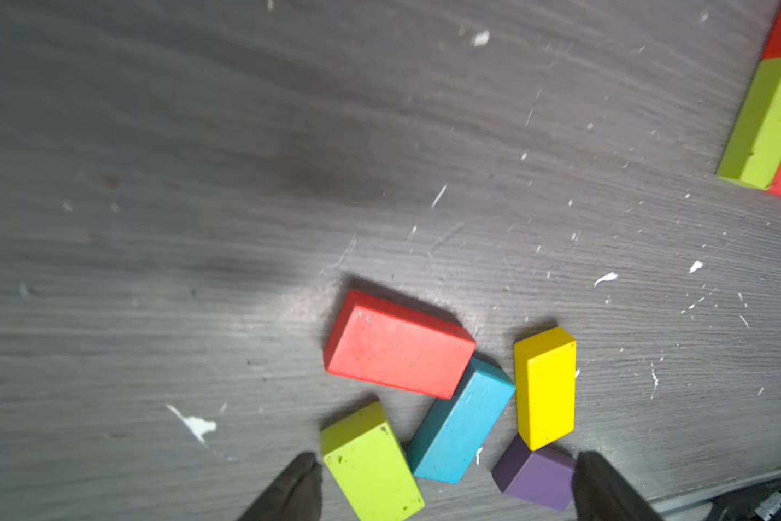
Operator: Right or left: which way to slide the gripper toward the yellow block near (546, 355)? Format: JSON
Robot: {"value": "right"}
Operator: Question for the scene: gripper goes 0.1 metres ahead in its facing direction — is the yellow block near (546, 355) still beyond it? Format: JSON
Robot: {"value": false}
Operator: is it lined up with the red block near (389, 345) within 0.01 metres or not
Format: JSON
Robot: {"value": false}
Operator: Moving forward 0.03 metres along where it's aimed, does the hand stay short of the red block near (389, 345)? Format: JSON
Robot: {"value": true}
